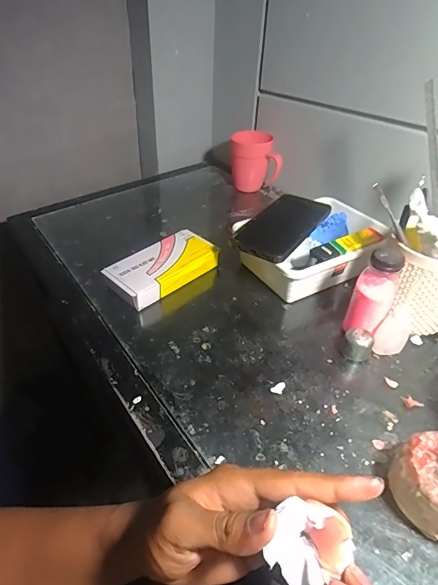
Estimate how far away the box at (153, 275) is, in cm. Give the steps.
Edge pixels: (117, 292), (209, 242)
Actual size ≈ 15.3 cm
Size in pixels = √((209 − 117)² + (292 − 242)²) = 105 px
Focal length ≈ 380 px
Depth = focal length × actual size ÷ size in pixels = 380 × 15.3 ÷ 105 = 55.4 cm
